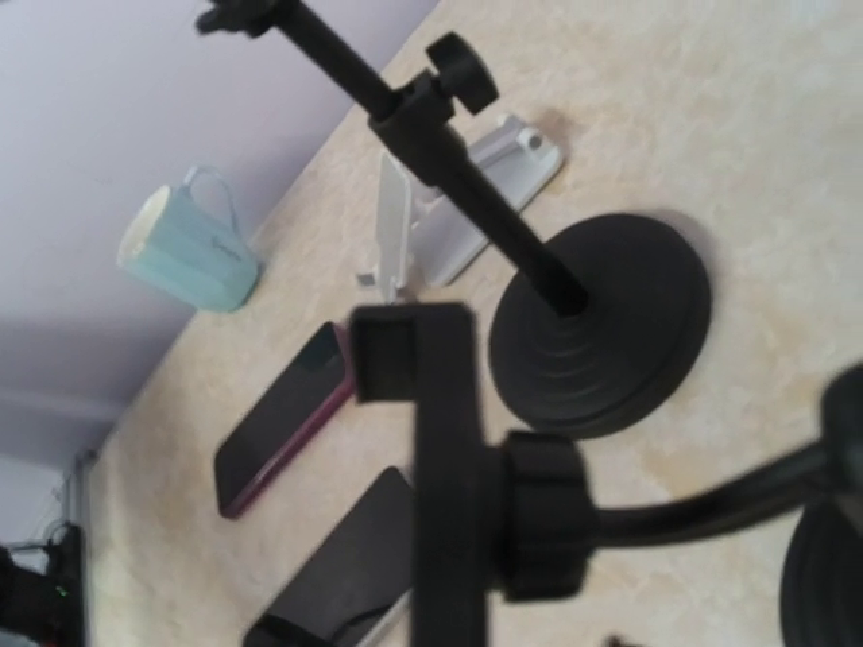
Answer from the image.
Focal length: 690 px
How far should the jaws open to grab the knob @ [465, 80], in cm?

1.6 cm

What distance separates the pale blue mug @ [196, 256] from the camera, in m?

0.566 m

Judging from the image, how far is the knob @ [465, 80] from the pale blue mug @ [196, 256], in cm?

40.9 cm

